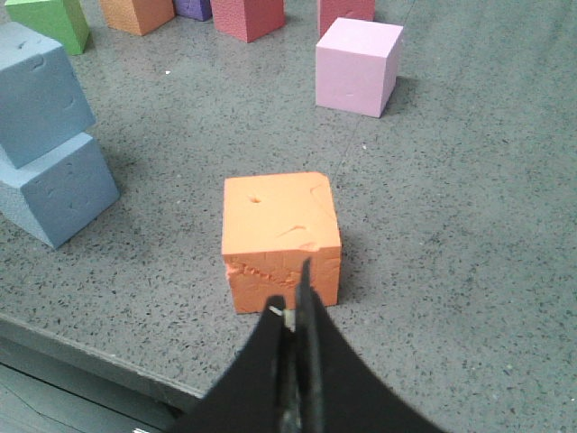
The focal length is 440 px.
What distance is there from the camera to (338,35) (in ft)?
1.286

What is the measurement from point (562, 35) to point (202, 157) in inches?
17.03

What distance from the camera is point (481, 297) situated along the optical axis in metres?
0.275

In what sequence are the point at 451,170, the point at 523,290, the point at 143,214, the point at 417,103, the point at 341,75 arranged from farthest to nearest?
the point at 417,103
the point at 341,75
the point at 451,170
the point at 143,214
the point at 523,290

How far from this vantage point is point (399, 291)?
0.917ft

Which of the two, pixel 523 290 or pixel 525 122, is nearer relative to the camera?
pixel 523 290

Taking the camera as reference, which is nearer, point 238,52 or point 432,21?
point 238,52

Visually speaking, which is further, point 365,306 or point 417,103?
point 417,103

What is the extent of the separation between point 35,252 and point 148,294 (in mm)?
94

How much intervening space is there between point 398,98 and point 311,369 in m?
0.387

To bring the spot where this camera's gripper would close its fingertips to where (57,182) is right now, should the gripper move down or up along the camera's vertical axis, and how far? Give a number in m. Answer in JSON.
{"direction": "up", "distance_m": 0.047}

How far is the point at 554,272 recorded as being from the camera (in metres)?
0.285

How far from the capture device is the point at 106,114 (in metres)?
0.427

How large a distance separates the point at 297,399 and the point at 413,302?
18.8cm

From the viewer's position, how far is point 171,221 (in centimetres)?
32.8

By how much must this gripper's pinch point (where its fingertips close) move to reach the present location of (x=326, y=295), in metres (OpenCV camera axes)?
(0.022, 0.021, 0.148)

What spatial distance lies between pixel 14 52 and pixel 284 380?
27.6 cm

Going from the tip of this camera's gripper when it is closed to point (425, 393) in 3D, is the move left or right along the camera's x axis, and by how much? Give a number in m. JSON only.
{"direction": "right", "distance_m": 0.071}

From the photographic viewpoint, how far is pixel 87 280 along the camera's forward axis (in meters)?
0.294

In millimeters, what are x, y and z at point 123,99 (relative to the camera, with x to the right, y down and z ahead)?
(-160, -106, 443)

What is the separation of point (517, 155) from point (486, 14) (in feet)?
0.893

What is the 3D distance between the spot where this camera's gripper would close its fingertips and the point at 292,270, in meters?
0.127

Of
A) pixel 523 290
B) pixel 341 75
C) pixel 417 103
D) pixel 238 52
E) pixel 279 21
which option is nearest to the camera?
pixel 523 290

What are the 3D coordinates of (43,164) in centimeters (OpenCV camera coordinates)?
(-15.4, -2.6, 28.5)

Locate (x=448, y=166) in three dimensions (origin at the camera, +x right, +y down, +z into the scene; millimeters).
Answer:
(131, -32, 359)

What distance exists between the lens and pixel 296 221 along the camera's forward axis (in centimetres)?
24.4

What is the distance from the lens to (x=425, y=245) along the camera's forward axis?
0.996 feet
